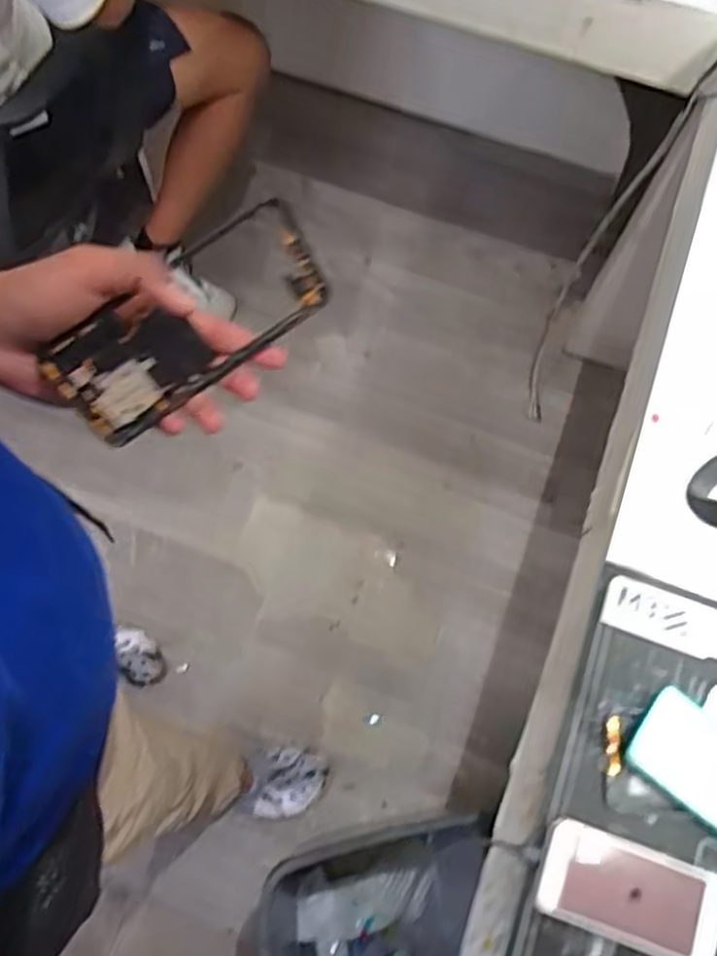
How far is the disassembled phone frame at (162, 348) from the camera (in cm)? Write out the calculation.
Edges: (66, 404), (303, 234)
Physical size ≈ 17.5 cm
Size in the image = sqrt((303 - 66)^2 + (404 - 234)^2) = 292 px
Focal length ≈ 750 px
Depth = focal length * physical size / size in the image = 750 * 17.5 / 292 = 44.9 cm
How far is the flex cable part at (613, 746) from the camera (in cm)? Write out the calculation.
Edges: (612, 714), (613, 778)
Physical size ≈ 5.2 cm
Size in the image = sqrt((613 - 612)^2 + (778 - 714)^2) = 64 px
Depth = focal length * physical size / size in the image = 750 * 5.2 / 64 = 60.9 cm
